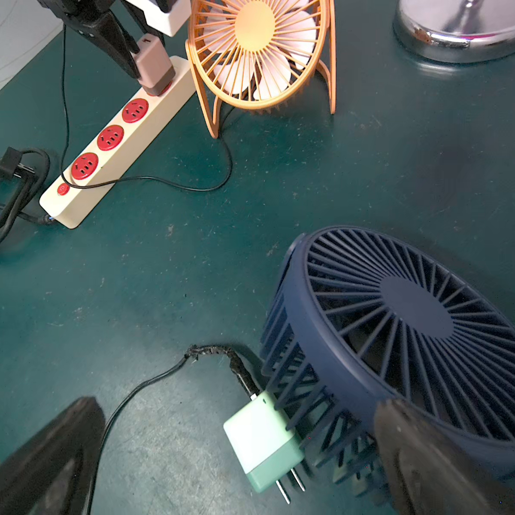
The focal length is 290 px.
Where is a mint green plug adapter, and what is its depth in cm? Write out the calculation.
Location: (262, 440)
Endpoints: (241, 465), (297, 436)
Span in the image = sqrt((297 - 241)**2 + (465 - 436)**2) = 63 px
Actual span ~ 4.2 cm
Distance from the camera = focal length * actual span / span in the image = 290 * 4.2 / 63 = 19.3 cm
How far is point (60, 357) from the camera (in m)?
0.295
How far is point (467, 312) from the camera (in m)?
0.164
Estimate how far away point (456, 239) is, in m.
0.245
